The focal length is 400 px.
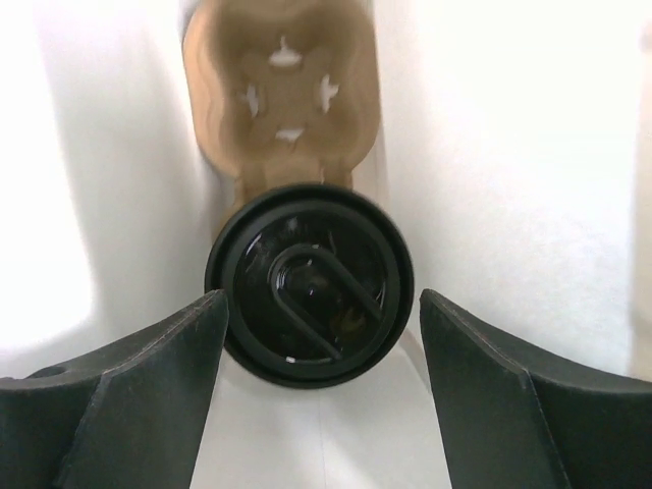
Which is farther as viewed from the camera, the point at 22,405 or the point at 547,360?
the point at 547,360

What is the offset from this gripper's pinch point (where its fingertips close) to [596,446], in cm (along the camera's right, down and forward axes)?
(3.9, 0.9, -9.4)

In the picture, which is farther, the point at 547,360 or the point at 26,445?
the point at 547,360

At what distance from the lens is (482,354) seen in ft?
0.29

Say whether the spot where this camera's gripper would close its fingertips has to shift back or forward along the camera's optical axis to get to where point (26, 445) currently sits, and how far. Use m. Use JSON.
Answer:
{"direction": "back", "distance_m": 0.094}

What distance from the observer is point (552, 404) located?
0.06m

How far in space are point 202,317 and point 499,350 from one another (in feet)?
0.27

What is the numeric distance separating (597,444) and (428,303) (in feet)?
0.27

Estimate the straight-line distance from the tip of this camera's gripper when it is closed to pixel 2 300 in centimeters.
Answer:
17.1

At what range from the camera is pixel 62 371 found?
75mm

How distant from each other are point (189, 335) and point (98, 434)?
43 millimetres

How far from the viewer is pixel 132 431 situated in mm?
78

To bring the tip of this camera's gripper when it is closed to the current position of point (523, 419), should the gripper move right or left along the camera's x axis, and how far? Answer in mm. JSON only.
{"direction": "right", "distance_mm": 37}

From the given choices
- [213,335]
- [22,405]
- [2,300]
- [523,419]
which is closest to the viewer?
[22,405]

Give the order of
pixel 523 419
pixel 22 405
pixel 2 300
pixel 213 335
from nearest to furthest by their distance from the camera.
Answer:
pixel 22 405 < pixel 523 419 < pixel 213 335 < pixel 2 300

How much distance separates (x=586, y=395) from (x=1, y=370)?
25.4cm

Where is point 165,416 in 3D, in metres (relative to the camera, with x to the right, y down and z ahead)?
(-0.038, 0.039, 0.094)

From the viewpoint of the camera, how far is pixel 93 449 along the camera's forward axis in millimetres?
65

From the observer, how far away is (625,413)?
4.8 centimetres

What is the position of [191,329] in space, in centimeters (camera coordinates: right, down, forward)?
(-3.7, 2.2, 11.0)

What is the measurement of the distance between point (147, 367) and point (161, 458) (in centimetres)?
2.5

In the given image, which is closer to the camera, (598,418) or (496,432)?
(598,418)

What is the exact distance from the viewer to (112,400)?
0.232 feet

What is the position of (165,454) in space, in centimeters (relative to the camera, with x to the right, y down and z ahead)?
(-3.8, 4.9, 9.4)

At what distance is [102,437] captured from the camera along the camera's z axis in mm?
68

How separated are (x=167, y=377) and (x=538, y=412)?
7.9 cm

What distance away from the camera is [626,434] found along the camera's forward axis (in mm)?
51
